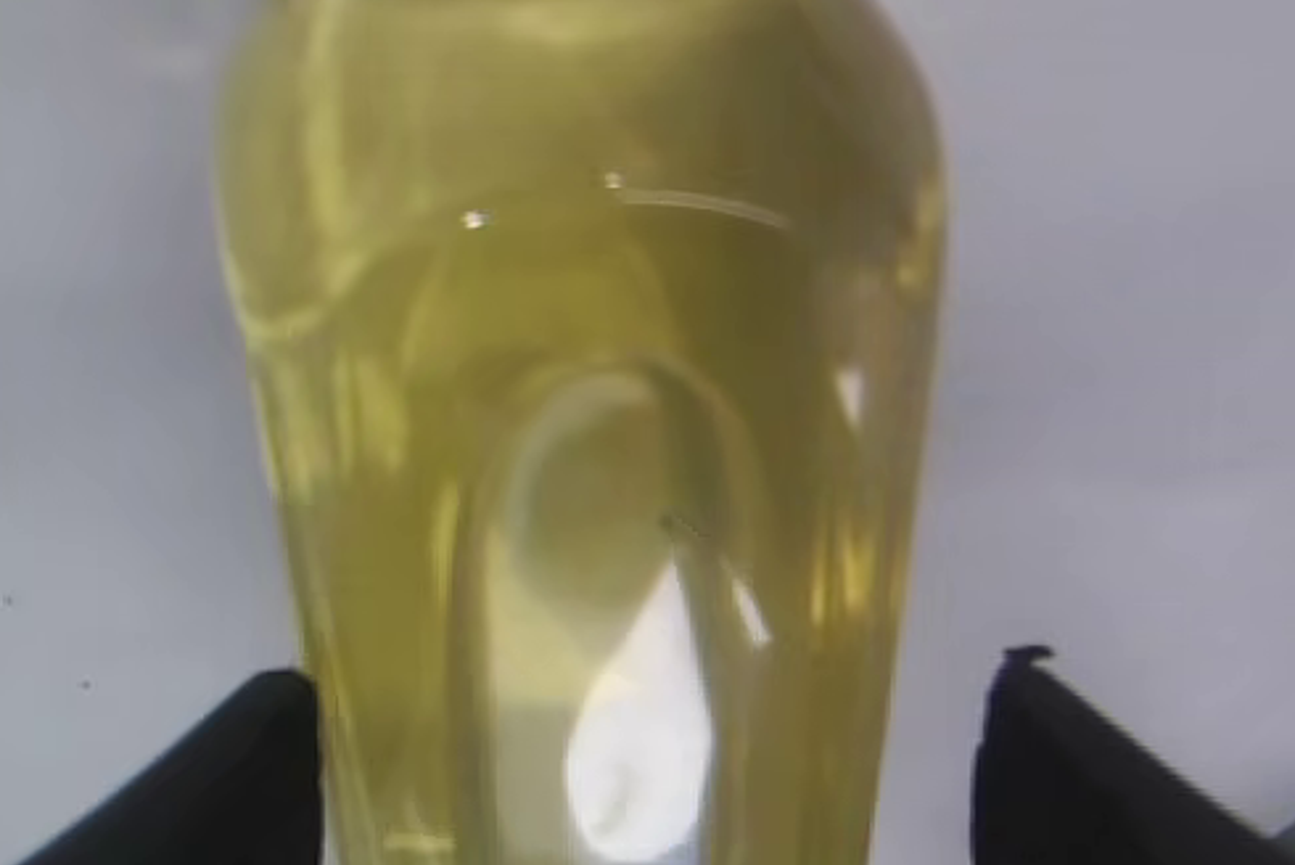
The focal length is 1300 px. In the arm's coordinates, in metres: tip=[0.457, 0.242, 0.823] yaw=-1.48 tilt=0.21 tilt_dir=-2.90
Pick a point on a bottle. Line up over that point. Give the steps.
Bottle: at (582, 183)
Where the gripper would land: (635, 459)
Offset right in the image ≈ -0.006 m
Offset up in the image ≈ 0.035 m
Image right, in the arm's axes = (cos(yaw), sin(yaw)) = (cos(-1.48), sin(-1.48)) = (0.091, -0.996)
Image up, in the arm's axes = (-sin(yaw), cos(yaw)) = (0.996, 0.091)
Move = offset right × image right + offset up × image up = -0.006 × (0.091, -0.996) + 0.035 × (0.996, 0.091) = (0.034, 0.009) m
Target = tip + move = (0.457, 0.242) + (0.034, 0.009) = (0.491, 0.251) m
Distance to move = √(0.034² + 0.009²) = 0.035 m
Lined up to begin with (within 0.02 m)? 0.035 ≥ 0.02, so no
